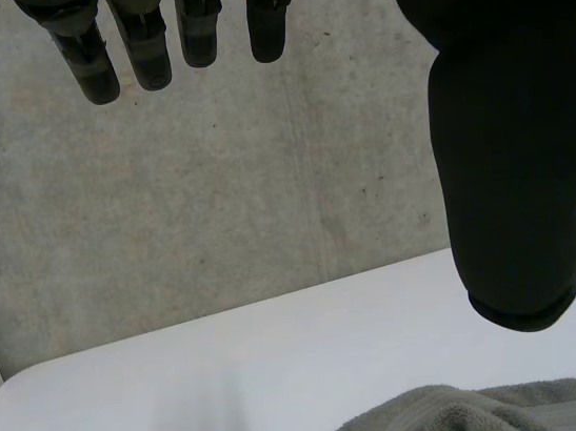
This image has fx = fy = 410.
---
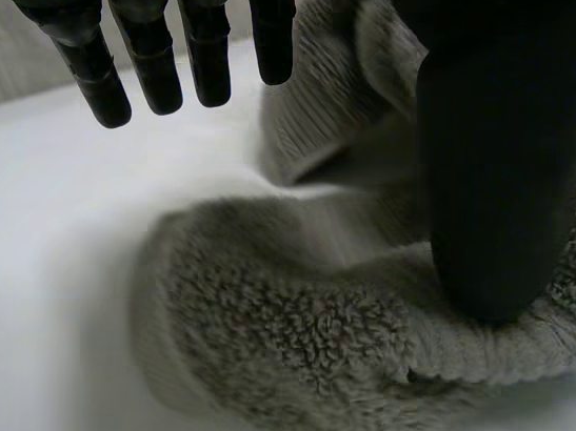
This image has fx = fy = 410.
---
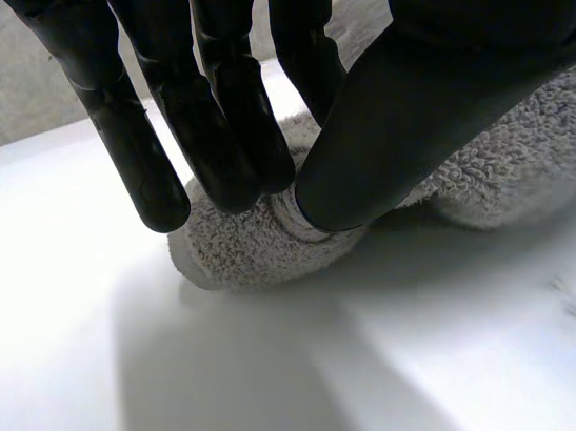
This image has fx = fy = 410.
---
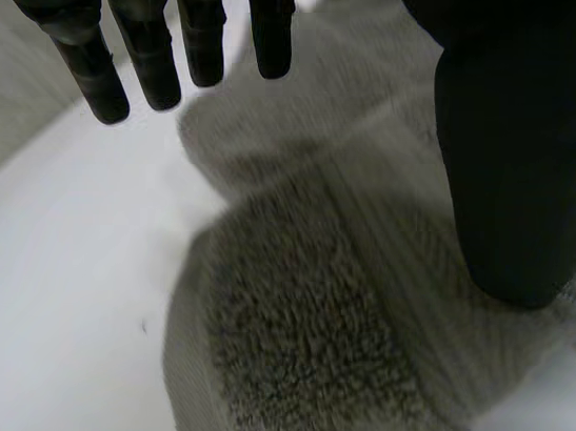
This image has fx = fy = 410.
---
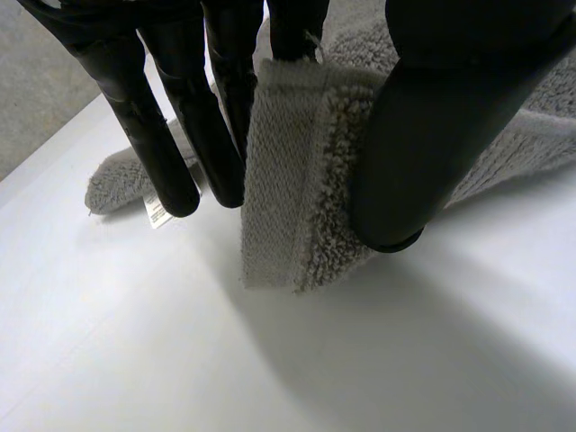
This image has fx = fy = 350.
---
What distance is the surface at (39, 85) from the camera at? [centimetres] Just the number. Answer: 58.4
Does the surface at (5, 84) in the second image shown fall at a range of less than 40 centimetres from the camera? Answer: Nope.
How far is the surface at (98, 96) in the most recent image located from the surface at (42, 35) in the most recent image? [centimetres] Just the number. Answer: 11.4
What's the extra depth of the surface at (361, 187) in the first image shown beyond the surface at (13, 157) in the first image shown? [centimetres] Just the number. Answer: 13.9
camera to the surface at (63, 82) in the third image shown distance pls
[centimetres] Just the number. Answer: 63.1
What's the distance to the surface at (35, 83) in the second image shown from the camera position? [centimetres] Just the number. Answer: 58.7
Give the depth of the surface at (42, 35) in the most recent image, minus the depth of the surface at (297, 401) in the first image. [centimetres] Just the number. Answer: 8.5
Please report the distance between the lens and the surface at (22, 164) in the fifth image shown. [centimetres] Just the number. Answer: 60.0
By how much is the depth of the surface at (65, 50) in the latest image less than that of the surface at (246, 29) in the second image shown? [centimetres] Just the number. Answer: 19.8
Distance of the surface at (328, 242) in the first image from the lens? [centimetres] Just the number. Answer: 75.4
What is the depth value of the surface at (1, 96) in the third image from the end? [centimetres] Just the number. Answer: 60.4
